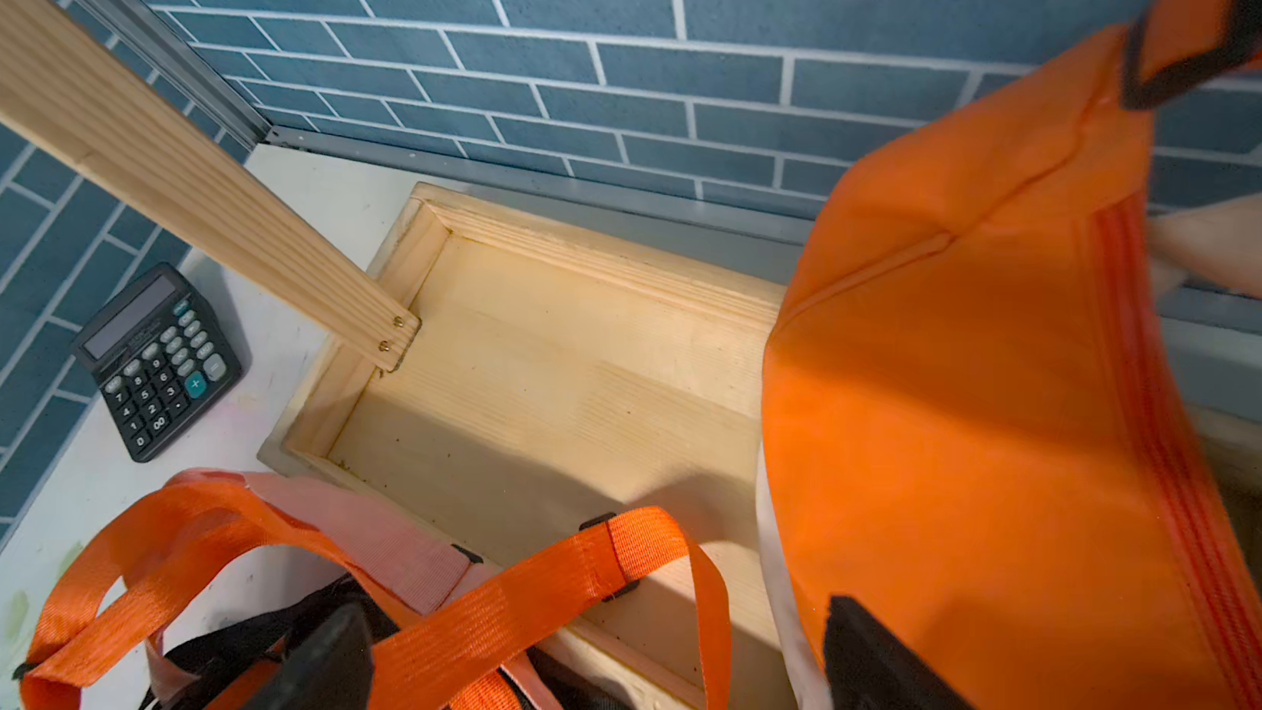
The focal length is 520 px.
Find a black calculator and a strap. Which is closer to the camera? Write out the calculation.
Black calculator: pixel (158, 358), depth ≈ 47.6 cm
Strap: pixel (522, 607), depth ≈ 27.1 cm
Compare the depths: 27.1 < 47.6
Closer to the camera: strap
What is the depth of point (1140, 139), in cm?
10.9
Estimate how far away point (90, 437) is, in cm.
49.3
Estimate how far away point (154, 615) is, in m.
0.286
